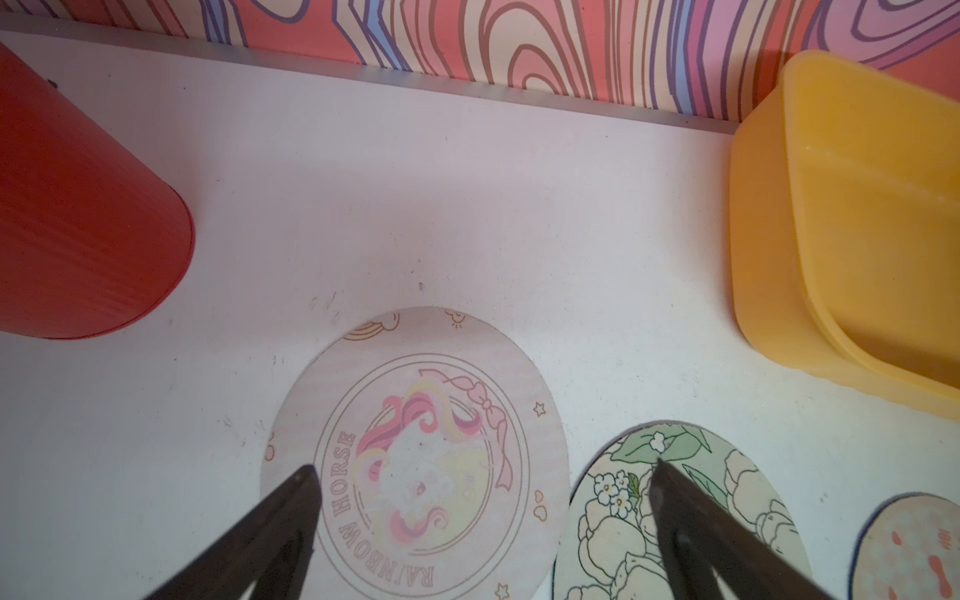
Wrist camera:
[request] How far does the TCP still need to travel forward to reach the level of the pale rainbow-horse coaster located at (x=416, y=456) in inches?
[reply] 3 inches
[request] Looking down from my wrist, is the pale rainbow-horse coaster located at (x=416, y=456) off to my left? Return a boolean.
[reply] true
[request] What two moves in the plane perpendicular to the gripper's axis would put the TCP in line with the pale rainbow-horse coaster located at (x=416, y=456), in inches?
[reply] left: 1 inch; down: 3 inches
